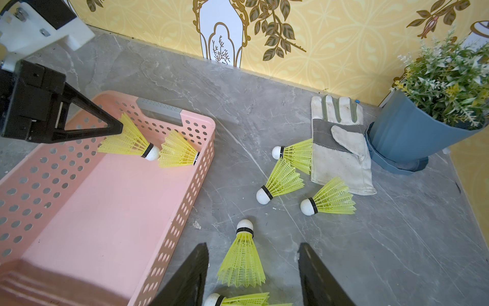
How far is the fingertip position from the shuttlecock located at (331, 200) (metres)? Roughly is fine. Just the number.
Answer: 0.23
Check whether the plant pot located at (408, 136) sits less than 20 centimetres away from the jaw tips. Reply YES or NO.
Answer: NO.
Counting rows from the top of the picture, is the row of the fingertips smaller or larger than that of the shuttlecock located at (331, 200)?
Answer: Larger.
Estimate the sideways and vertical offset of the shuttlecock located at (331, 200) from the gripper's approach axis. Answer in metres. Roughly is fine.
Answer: 0.13 right / 0.10 down
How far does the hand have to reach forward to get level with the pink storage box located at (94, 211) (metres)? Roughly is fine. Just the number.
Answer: 0.15
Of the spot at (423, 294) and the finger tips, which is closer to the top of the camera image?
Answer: The finger tips.
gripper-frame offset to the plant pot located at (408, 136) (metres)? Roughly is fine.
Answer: 0.29 right / 0.03 down / 0.24 forward
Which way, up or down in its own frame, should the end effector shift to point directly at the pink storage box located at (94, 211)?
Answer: down
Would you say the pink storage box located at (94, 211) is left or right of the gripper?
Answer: left
